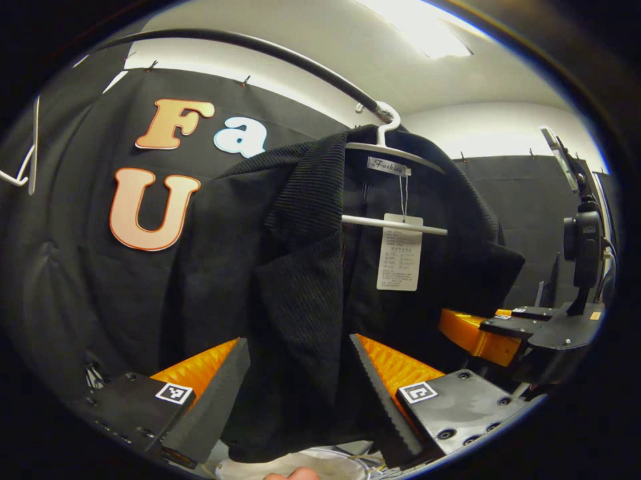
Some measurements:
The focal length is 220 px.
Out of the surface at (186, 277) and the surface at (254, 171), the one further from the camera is the surface at (254, 171).
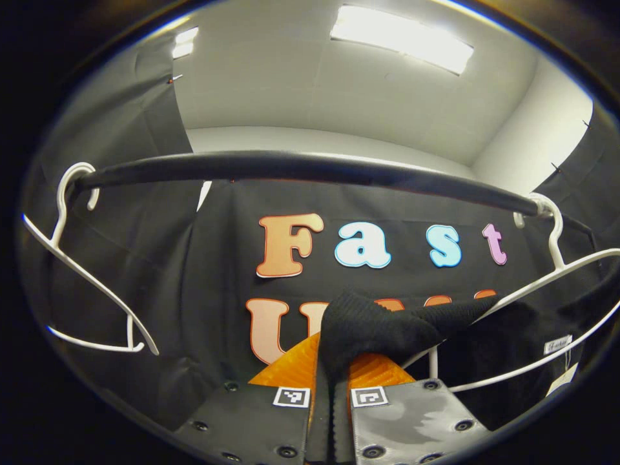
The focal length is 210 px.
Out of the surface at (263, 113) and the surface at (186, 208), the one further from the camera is the surface at (263, 113).
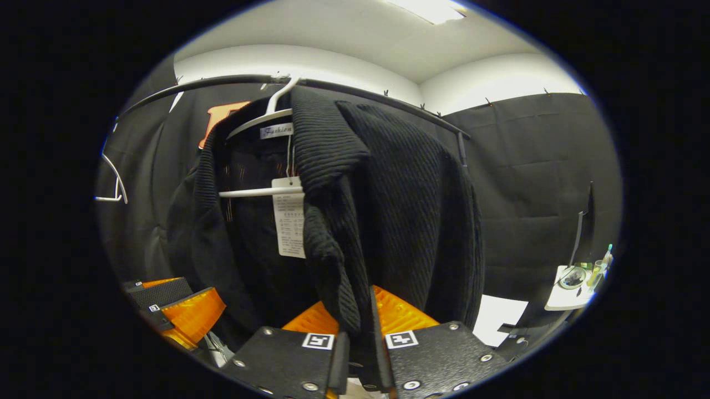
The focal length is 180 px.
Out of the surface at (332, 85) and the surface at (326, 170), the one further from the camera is the surface at (332, 85).
